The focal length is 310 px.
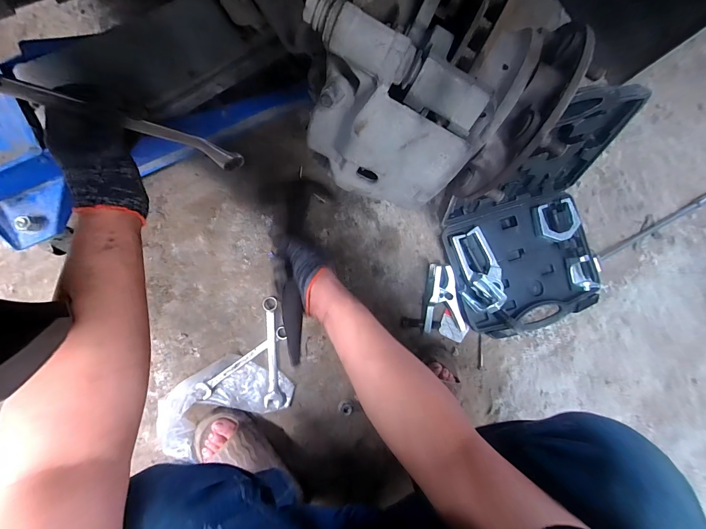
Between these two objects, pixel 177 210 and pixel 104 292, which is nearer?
pixel 104 292

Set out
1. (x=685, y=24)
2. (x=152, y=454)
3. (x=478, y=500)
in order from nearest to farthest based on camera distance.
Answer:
(x=478, y=500) < (x=685, y=24) < (x=152, y=454)

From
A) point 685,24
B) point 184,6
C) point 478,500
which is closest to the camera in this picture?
point 478,500

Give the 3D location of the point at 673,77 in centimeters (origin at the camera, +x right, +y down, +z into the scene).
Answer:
(78.9, -46.0, 76.5)

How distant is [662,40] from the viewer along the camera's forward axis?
1.340ft

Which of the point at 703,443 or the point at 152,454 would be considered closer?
the point at 152,454

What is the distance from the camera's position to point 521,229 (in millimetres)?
696

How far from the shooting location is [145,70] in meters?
0.506

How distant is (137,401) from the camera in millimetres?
299

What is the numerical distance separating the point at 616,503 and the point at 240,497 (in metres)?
0.341

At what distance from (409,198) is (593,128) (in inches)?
18.11

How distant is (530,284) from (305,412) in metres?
0.563

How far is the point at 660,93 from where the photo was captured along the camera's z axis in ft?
2.605

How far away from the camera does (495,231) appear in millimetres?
685

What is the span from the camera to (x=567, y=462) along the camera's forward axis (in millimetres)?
293

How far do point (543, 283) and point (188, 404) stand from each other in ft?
2.504

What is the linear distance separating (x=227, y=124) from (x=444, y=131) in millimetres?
538

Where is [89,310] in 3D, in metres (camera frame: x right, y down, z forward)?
(-0.242, 0.042, 0.284)

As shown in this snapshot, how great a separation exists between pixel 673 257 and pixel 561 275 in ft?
1.130

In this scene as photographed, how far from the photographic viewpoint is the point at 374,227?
0.683m

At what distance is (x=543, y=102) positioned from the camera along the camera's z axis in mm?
281

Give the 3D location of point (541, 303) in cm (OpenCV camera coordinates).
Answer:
(42.2, 8.6, 69.3)

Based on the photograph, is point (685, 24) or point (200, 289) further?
point (200, 289)
